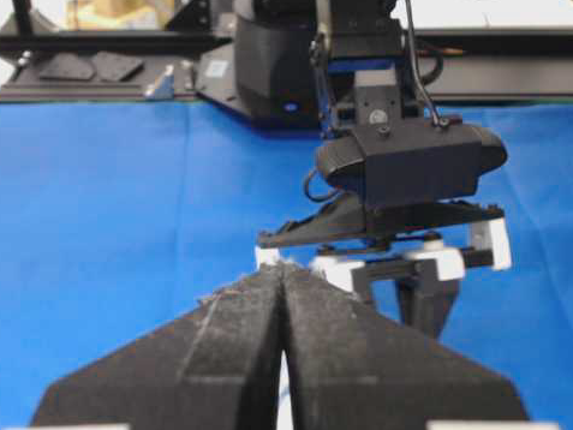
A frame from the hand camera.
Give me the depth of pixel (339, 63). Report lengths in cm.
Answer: 43.6 cm.
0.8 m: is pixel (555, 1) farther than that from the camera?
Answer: Yes.
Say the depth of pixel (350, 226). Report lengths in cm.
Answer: 42.1 cm.
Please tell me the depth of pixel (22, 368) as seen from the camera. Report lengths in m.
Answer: 0.501 m.
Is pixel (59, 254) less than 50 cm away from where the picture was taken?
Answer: No.
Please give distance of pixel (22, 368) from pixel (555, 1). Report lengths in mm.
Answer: 876 mm.
